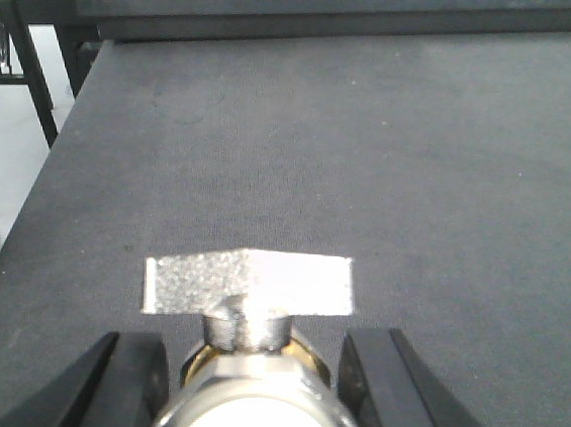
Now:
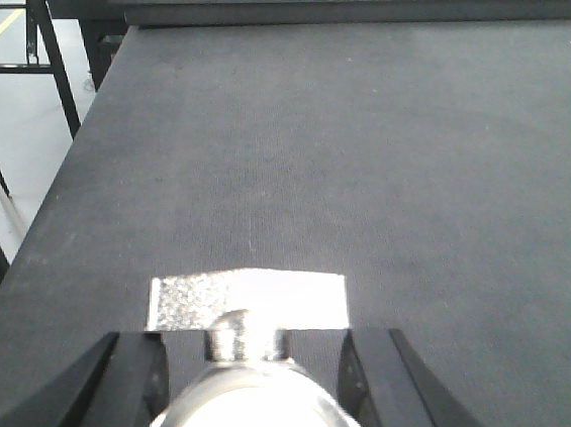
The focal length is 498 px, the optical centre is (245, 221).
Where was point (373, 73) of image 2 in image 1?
[381, 99]
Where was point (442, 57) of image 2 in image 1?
[457, 79]
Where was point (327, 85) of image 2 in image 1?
[329, 114]
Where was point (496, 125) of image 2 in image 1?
[529, 168]
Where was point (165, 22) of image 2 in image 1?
[144, 36]
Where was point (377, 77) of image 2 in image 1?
[385, 104]
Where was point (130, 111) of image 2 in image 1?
[100, 149]
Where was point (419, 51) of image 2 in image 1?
[432, 73]
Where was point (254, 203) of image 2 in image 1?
hidden
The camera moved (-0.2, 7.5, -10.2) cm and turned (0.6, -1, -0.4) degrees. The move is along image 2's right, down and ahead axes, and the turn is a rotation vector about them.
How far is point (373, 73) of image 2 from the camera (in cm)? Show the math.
Match in image 1: (381, 99)
Lens distortion: small
With the camera's turn undone = (381, 99) rotated by (-0.6, 1, 0.4) degrees = (391, 105)
Disparity in y = 105 − 73 = 32 px
Pixels from centre = 105 − 221 = -116 px
Depth = (focal length × move down − pixels from centre × move ahead) / disparity = (498 × 7.5 − (-116) × (-10.2)) / 32 = (3735 − 1183.2) / 32 = 2551.8 / 32 = 79.7 cm
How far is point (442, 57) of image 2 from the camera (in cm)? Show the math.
Match in image 1: (457, 79)
Lens distortion: small
With the camera's turn undone = (457, 79) rotated by (-0.6, 1, 0.4) degrees = (468, 85)
Disparity in y = 85 − 57 = 28 px
Pixels from centre = 85 − 221 = -136 px
Depth = (focal length × move down − pixels from centre × move ahead) / disparity = (498 × 7.5 − (-136) × (-10.2)) / 28 = (3735 − 1387.2) / 28 = 2347.8 / 28 = 83.9 cm
